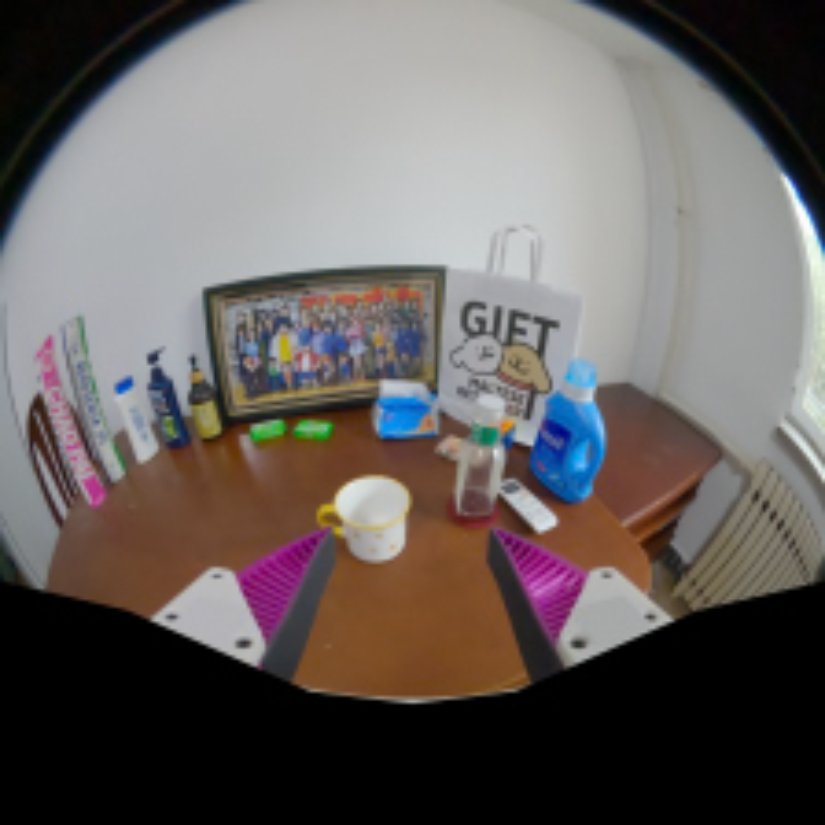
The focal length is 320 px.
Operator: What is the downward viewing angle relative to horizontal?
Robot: Around 29 deg
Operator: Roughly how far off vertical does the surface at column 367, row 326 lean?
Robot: Around 12 deg
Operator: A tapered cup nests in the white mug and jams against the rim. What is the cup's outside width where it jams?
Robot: Around 85 millimetres
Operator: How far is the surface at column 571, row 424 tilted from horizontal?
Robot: Around 89 deg
